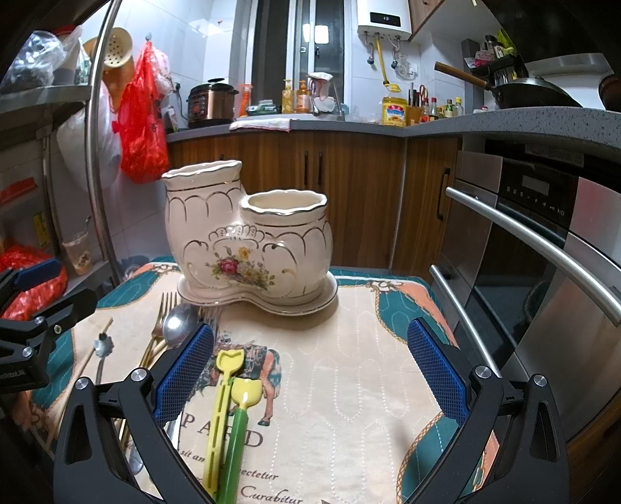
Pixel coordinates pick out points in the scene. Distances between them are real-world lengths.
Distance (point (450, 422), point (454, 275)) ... 48.3 cm
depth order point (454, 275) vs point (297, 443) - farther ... point (454, 275)
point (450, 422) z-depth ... 12.5 cm
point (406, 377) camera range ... 17.2 cm
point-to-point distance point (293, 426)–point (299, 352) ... 7.4 cm
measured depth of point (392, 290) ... 28.7 cm
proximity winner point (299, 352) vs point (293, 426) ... point (293, 426)
